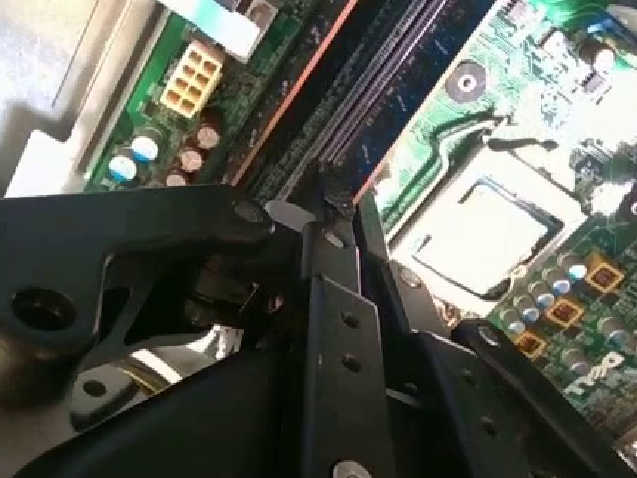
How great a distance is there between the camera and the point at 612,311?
0.712 feet

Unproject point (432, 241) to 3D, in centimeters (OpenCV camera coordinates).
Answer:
(3.8, 0.1, 19.4)

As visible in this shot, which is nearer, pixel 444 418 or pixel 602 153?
pixel 444 418

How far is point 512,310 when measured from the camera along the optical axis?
210 millimetres

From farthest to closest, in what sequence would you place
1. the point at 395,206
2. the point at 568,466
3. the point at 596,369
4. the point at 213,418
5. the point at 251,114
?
the point at 596,369
the point at 395,206
the point at 251,114
the point at 568,466
the point at 213,418

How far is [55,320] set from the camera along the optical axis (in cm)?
7.2

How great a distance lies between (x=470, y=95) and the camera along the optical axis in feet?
0.564

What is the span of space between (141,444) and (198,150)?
0.381 feet

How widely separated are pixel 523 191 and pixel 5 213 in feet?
0.495

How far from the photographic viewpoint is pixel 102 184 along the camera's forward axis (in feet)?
0.612

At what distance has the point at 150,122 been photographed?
0.567 feet

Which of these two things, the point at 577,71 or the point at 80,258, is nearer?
the point at 80,258

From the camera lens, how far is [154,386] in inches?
9.04

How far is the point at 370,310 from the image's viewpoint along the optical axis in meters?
0.100

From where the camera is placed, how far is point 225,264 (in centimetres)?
10.4

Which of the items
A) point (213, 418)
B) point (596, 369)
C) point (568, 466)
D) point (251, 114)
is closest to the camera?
point (213, 418)

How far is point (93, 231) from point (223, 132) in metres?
0.088

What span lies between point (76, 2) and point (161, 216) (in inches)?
4.39

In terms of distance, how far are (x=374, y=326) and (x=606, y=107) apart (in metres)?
0.123

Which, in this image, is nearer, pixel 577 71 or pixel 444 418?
pixel 444 418

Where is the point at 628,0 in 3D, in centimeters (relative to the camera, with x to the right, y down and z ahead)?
(6.9, -5.3, 12.8)

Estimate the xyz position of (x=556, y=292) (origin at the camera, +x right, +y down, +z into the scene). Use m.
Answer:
(0.083, 0.018, 0.203)
